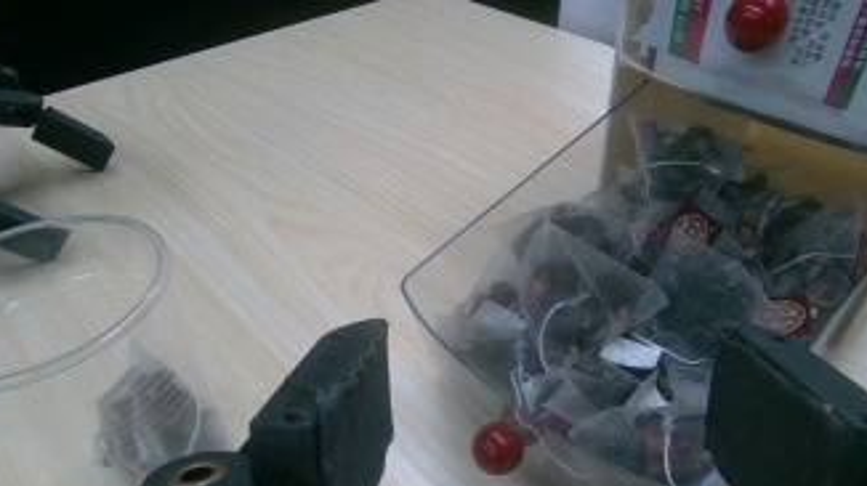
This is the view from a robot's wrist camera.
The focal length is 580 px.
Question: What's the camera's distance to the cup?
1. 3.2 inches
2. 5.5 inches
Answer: 2. 5.5 inches

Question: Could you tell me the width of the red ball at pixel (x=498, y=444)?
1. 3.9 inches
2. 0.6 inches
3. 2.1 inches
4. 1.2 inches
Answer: 2. 0.6 inches

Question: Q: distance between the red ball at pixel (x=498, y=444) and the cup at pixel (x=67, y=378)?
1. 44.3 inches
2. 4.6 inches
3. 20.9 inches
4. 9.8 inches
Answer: 2. 4.6 inches

